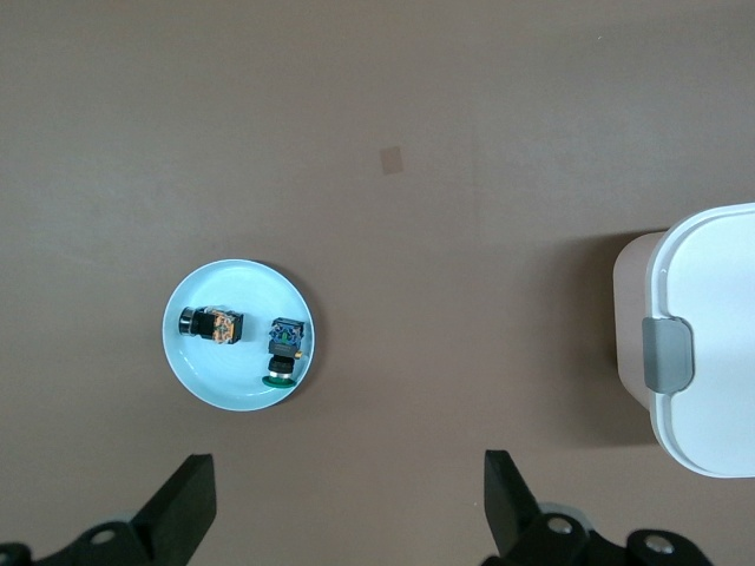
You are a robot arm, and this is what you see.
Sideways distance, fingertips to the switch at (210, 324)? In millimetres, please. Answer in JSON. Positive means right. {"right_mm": -188}
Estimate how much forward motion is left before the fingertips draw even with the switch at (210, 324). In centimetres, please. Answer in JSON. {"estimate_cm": 36}
